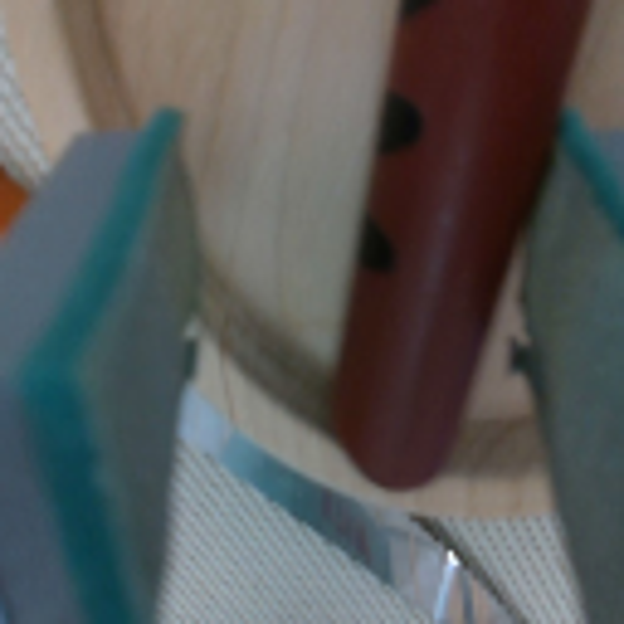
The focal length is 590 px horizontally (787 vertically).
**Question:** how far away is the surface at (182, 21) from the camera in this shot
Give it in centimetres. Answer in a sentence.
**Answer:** The surface at (182, 21) has a depth from the camera of 7.2 cm.

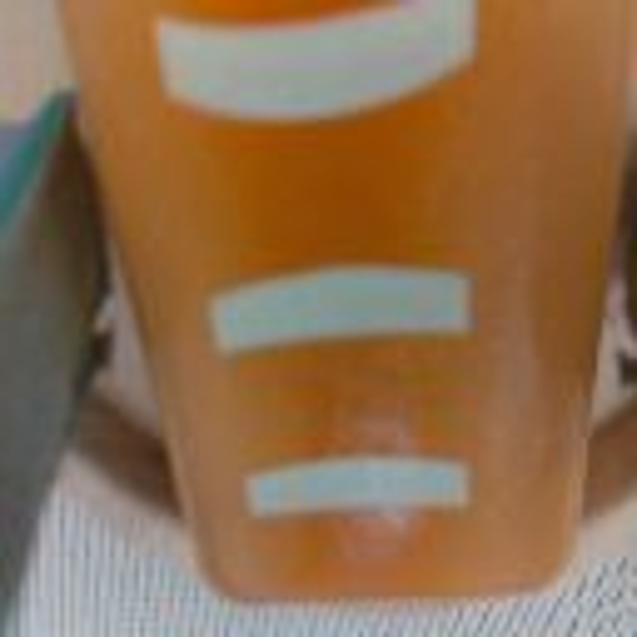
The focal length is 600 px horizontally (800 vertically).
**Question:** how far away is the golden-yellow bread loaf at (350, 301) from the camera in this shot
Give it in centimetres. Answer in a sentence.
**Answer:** The golden-yellow bread loaf at (350, 301) has a depth from the camera of 6.5 cm.

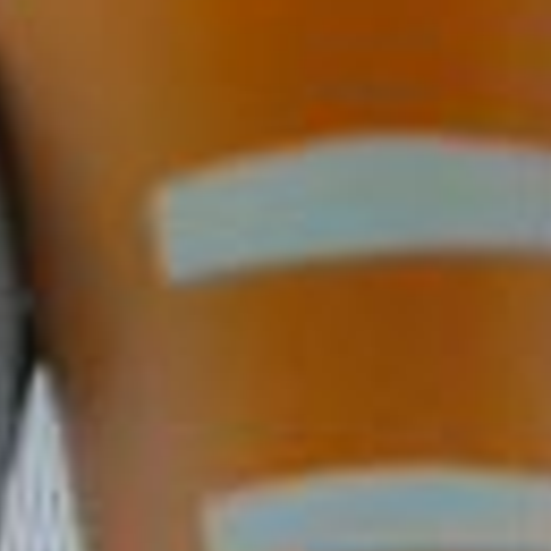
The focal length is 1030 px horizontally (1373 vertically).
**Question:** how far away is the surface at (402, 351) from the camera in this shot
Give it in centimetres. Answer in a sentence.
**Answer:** The surface at (402, 351) has a depth from the camera of 6.8 cm.

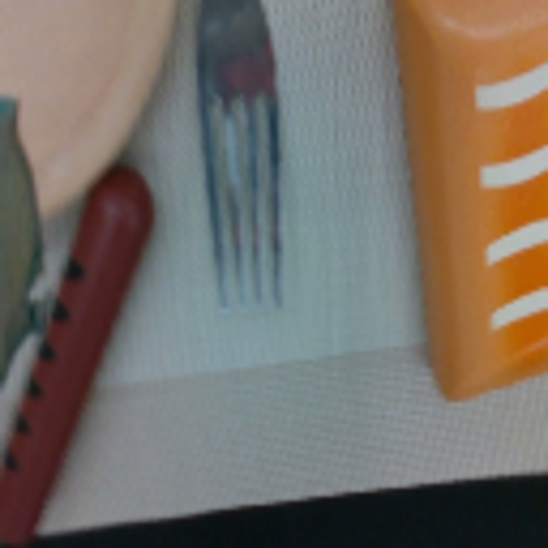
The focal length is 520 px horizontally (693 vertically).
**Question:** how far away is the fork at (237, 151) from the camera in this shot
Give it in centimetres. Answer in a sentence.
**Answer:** The fork at (237, 151) has a depth from the camera of 17.7 cm.

